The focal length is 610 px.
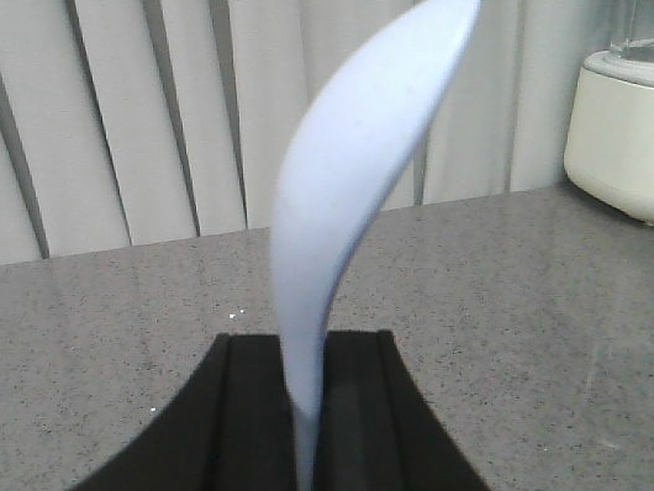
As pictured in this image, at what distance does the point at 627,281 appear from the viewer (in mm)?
627

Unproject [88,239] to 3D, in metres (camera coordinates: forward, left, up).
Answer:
(0.720, 0.285, 0.006)

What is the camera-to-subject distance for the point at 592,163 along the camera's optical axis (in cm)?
74.2

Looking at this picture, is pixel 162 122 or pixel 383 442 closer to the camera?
pixel 383 442

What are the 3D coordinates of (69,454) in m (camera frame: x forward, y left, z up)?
(0.451, 0.189, -0.154)

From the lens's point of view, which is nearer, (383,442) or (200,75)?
(383,442)

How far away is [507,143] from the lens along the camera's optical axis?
812mm

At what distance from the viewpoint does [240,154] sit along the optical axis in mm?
721

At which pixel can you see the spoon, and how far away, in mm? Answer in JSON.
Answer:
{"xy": [341, 196], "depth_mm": 91}

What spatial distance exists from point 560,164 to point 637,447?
460 mm

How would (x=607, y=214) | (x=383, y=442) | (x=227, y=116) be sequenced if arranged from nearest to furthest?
(x=383, y=442), (x=227, y=116), (x=607, y=214)

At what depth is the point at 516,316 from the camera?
0.58 metres

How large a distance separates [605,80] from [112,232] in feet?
1.96

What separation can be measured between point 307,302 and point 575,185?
769mm

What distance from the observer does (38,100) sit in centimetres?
63.2

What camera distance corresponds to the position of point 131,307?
0.62 metres

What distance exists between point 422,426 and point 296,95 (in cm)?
64.8

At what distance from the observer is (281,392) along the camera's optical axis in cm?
9.7
